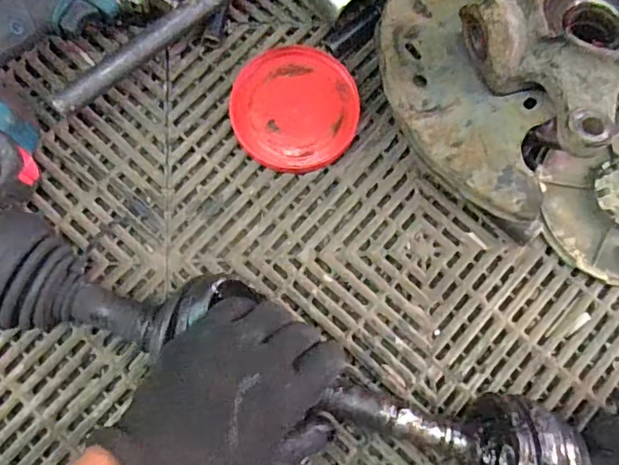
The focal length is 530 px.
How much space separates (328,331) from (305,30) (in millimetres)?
250

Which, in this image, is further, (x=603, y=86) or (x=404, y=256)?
(x=404, y=256)

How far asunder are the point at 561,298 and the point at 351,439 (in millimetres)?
197

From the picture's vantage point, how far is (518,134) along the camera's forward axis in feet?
1.116

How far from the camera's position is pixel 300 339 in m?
0.329

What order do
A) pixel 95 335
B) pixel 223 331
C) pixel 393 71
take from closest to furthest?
1. pixel 223 331
2. pixel 393 71
3. pixel 95 335

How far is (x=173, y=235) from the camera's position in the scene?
417 mm

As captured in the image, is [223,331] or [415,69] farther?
[415,69]

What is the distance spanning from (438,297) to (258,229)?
0.496ft

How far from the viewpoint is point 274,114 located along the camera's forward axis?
42.7 centimetres

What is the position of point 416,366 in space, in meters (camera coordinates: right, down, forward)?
(0.081, 0.102, 0.403)

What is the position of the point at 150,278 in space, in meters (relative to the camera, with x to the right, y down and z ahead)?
(-0.123, 0.035, 0.410)

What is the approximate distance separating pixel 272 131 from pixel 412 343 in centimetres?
19.9

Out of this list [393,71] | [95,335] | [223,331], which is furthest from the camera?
[95,335]

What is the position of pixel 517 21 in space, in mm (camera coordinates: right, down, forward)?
(120, -121, 306)

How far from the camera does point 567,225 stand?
41.6 cm

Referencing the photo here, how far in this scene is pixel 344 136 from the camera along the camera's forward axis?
16.83 inches

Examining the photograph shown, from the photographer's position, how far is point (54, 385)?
0.393 m

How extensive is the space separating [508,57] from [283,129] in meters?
0.180

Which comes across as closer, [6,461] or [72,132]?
[6,461]

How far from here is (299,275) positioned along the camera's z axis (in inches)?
16.27

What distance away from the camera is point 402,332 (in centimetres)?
41.0

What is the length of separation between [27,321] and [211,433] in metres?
0.158
